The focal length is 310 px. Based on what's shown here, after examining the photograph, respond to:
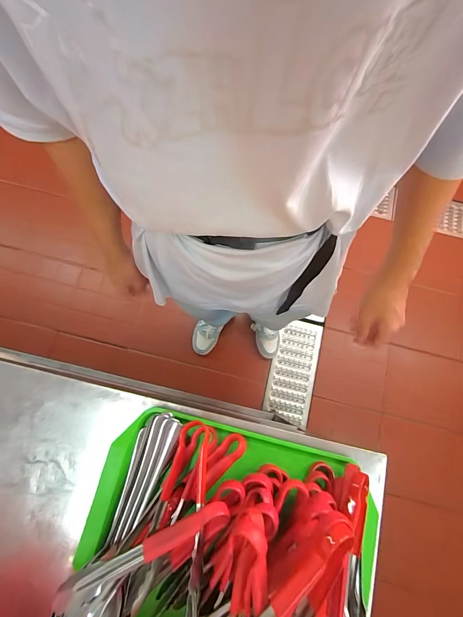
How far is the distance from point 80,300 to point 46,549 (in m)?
1.002

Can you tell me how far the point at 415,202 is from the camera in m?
0.394

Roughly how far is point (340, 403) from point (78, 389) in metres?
1.112

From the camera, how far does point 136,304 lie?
4.563ft

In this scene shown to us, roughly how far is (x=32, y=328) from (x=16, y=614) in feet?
3.204

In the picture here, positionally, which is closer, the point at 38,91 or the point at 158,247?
the point at 38,91

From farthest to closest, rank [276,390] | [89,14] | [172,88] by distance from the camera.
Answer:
1. [276,390]
2. [172,88]
3. [89,14]

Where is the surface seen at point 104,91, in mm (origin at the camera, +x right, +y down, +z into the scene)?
(-81, -140, 200)

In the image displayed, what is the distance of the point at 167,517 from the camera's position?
44.0 cm

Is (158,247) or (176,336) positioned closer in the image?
(158,247)

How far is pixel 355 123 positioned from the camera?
9.46 inches

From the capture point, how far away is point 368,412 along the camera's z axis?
4.254 ft

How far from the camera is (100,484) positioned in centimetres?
46.8

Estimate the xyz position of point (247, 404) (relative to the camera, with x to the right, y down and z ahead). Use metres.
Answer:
(0.067, 0.395, 1.278)

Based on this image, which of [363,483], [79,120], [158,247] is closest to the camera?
[79,120]

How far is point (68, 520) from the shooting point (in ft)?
1.570

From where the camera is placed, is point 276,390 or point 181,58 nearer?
point 181,58

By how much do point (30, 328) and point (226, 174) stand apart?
1.267m

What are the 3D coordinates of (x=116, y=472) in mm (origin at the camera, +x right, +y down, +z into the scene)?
(-175, 249, 473)

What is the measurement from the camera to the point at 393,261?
0.440 m

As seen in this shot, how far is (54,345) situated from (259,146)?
4.046 ft

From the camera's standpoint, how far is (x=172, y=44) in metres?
0.176

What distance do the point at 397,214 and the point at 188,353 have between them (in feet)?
3.542
